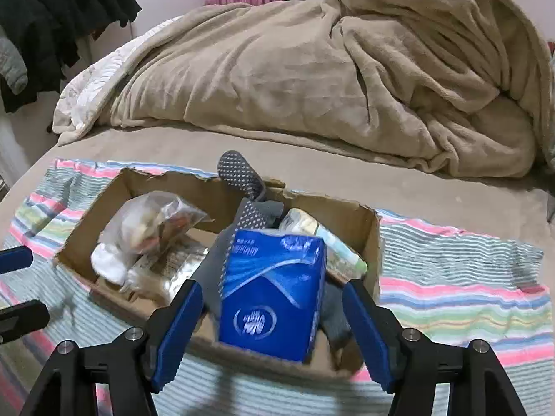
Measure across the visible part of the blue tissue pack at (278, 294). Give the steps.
Real size ~ 5.9 cm
Edge pixels: (221, 286), (320, 301)
Size in the image = sqrt((320 - 221)**2 + (301 - 286)**2) = 100 px
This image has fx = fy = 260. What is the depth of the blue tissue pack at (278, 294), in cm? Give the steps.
Depth = focal length * real size / size in the image = 260 * 5.9 / 100 = 15.3 cm
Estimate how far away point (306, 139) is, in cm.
39.8
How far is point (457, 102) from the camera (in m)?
0.284
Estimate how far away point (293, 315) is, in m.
0.132
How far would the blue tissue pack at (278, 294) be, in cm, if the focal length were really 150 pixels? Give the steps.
Depth = focal length * real size / size in the image = 150 * 5.9 / 100 = 8.8 cm
